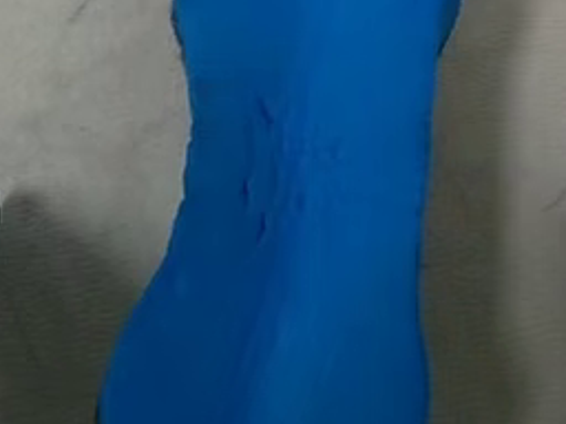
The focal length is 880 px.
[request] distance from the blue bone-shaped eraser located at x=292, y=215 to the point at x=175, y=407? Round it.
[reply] 2 cm
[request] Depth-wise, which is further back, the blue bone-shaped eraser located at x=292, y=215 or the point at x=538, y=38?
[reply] The point at x=538, y=38
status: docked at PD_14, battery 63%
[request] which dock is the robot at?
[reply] PD_14
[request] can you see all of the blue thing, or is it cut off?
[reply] it's cut off at the top and bottom of the photo.
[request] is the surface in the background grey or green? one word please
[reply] grey
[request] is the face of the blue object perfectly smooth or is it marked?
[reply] it's marked, with a few small nicks or dents near the middle.
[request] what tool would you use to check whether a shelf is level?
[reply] a spirit level
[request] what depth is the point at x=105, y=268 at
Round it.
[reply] 11 cm
